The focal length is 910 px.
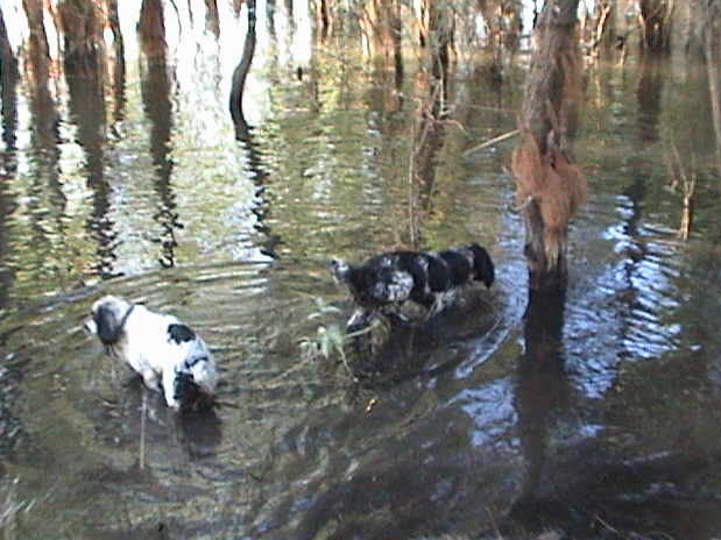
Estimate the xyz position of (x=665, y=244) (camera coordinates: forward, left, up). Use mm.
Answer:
(8623, -2886, 237)

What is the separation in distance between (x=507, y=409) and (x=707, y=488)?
1.33 meters

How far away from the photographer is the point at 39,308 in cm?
734

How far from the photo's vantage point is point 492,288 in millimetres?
7606

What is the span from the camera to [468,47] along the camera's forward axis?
14.5 meters

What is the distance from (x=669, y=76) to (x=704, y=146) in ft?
28.0

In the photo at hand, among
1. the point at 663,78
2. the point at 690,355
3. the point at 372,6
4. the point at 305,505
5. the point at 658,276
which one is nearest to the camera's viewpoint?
the point at 305,505

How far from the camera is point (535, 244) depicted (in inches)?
289

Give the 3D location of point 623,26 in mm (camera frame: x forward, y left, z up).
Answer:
(27075, -7816, 7246)

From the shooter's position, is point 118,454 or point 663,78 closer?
point 118,454

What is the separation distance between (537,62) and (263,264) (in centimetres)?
306

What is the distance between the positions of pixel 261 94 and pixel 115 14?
19.2 ft

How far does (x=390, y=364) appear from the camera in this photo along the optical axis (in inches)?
250

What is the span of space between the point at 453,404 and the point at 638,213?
191 inches

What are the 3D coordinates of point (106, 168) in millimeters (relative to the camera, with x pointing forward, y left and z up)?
(12502, 3474, 1395)

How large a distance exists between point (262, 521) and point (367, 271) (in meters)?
2.46

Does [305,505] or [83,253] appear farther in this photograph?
[83,253]

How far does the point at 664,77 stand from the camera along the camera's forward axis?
20.4m

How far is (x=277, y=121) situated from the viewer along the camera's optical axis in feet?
52.1

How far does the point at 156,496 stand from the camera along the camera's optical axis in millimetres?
4782

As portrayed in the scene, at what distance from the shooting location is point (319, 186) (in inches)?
437

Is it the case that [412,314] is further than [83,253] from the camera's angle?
No

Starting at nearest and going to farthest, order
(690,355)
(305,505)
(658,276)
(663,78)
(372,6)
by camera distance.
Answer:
1. (305,505)
2. (690,355)
3. (658,276)
4. (372,6)
5. (663,78)
